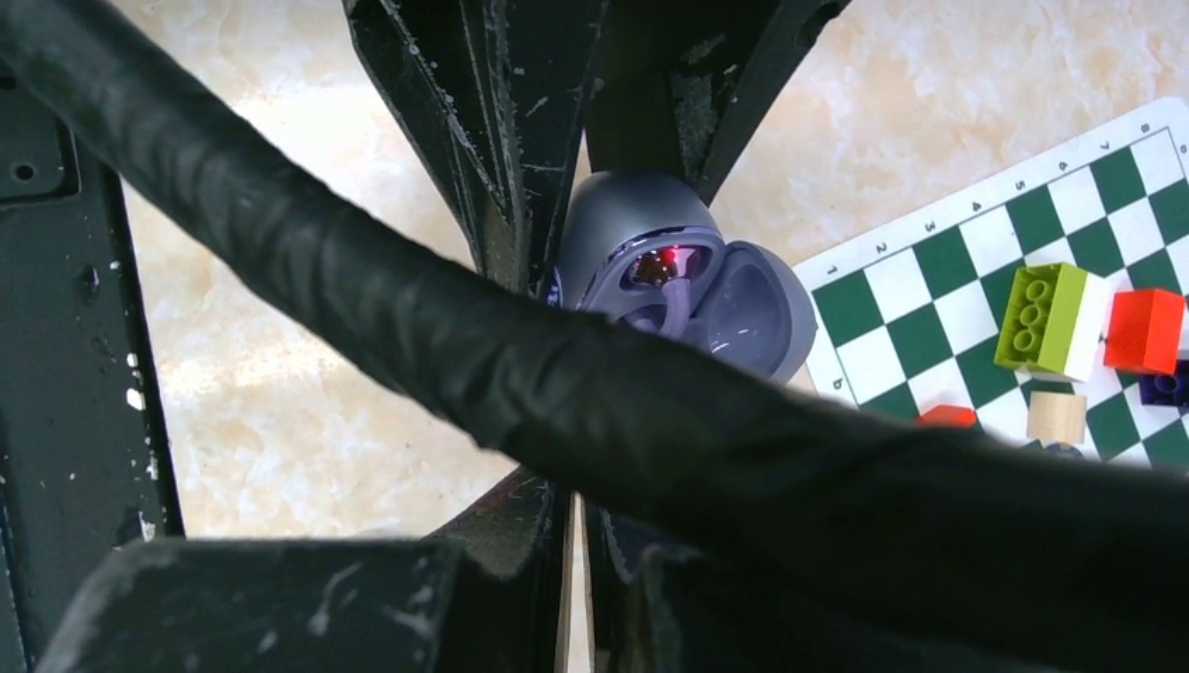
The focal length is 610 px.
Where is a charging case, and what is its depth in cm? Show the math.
Position in the image: (637, 216)
Endpoints: (567, 225), (812, 310)
Apparent size = √((812 - 567)² + (310 - 225)²) = 259 px
True size ≈ 4.8 cm
Depth = focal length · true size / apparent size = 610 · 4.8 / 259 = 11.3 cm
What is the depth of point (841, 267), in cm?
35.8
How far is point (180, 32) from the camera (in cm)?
28.9
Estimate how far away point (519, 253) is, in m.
0.118
